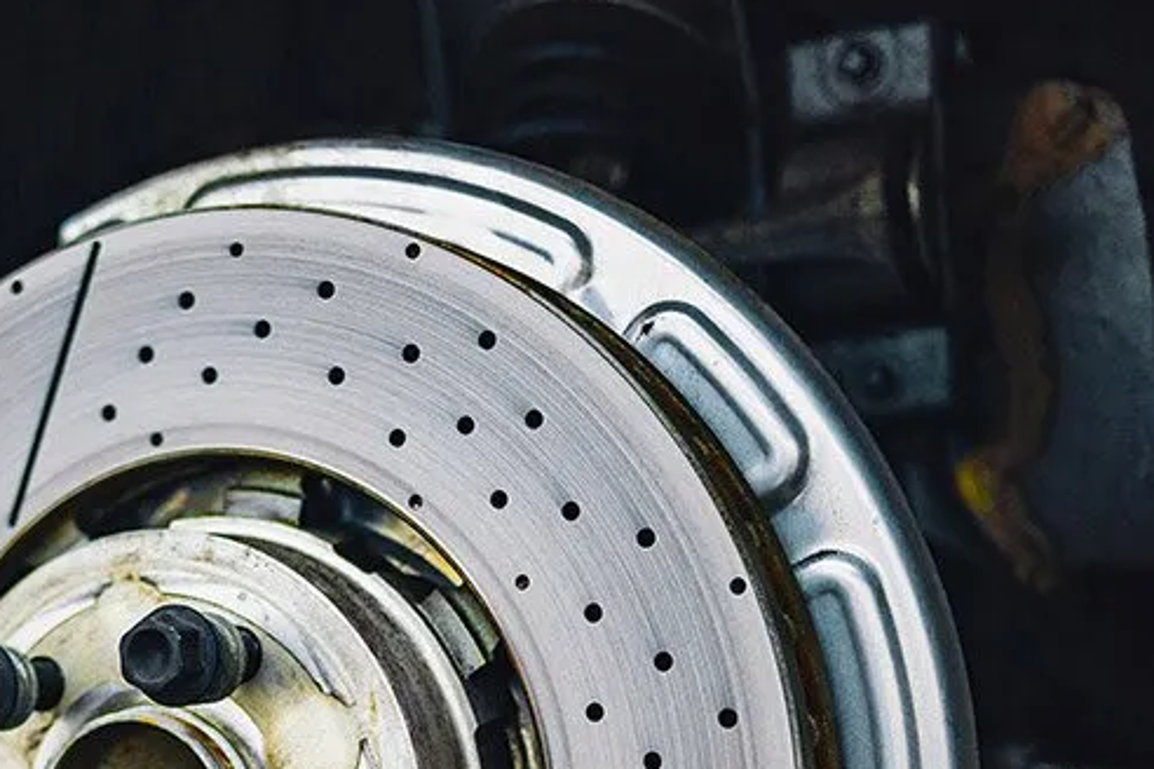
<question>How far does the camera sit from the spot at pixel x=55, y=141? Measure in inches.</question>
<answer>That's 47.9 in.</answer>
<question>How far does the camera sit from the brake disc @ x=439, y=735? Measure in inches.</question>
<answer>That's 36.1 in.</answer>
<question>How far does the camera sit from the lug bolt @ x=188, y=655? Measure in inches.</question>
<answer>That's 35.3 in.</answer>
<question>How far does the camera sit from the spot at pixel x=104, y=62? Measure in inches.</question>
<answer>That's 47.3 in.</answer>
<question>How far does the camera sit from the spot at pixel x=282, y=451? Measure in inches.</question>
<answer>That's 37.5 in.</answer>
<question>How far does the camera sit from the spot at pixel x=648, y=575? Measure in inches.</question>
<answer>That's 35.5 in.</answer>
